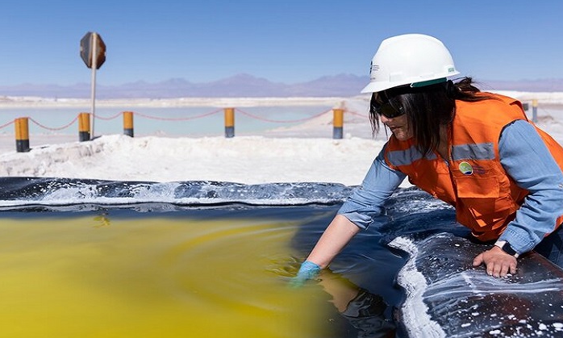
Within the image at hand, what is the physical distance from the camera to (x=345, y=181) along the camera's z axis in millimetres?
7461

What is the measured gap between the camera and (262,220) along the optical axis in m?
4.37

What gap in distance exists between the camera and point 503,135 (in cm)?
201

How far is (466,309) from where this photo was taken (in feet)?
6.70

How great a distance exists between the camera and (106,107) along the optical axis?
5201 centimetres

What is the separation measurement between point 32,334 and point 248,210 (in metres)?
2.55

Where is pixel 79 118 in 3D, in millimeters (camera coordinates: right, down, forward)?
(-4104, -1042, 10634)

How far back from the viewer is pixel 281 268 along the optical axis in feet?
10.4

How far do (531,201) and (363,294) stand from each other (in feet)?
3.59

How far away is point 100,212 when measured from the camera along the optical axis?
465cm

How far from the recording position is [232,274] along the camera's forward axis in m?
3.06

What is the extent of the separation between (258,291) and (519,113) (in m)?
1.60

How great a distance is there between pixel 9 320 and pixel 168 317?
2.38ft

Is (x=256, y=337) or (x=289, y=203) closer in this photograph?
(x=256, y=337)

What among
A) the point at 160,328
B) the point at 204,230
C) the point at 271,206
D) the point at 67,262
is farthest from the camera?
the point at 271,206

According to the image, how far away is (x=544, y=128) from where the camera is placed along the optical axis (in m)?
16.9

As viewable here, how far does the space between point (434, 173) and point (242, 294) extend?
1180mm

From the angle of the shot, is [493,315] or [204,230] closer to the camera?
[493,315]

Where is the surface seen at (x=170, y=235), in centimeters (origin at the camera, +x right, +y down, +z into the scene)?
(-83, 50, 391)

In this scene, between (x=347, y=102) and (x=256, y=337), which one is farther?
(x=347, y=102)

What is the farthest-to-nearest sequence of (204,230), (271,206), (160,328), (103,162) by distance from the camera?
(103,162), (271,206), (204,230), (160,328)

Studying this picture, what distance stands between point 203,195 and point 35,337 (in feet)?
9.03

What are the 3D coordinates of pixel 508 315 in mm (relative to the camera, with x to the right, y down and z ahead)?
(863, 555, 1922)
